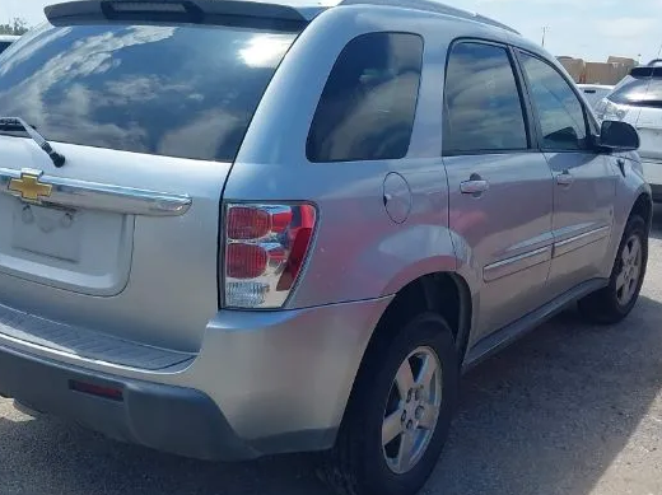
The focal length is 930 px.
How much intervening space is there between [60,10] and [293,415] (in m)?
1.94

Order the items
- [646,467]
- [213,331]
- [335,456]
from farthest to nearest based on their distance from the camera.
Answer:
[646,467], [335,456], [213,331]

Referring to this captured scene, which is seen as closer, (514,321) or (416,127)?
(416,127)

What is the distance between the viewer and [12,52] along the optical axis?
12.3 feet

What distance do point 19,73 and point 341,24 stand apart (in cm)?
130

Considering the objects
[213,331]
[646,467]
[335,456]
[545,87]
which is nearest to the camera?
[213,331]

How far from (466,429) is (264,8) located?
2.22m

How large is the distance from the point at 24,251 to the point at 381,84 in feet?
4.64

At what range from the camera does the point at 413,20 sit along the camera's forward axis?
145 inches

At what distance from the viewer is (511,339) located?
14.4 feet

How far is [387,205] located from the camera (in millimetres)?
3199

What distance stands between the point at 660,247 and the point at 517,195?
533 cm

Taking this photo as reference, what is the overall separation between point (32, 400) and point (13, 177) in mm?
772

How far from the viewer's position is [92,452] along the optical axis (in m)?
3.84

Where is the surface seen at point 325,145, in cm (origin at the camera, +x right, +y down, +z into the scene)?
(-2, -33, 303)

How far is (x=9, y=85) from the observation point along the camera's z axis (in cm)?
354

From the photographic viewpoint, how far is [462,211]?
367cm

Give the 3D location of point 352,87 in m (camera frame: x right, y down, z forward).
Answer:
(0.07, -0.56, 3.23)

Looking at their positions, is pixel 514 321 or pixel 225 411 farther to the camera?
pixel 514 321

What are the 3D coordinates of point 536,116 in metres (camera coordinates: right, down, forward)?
(1.00, -0.64, 4.61)

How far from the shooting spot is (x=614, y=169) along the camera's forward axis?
555 cm

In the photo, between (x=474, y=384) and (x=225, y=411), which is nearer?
(x=225, y=411)

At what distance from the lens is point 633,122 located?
937 cm
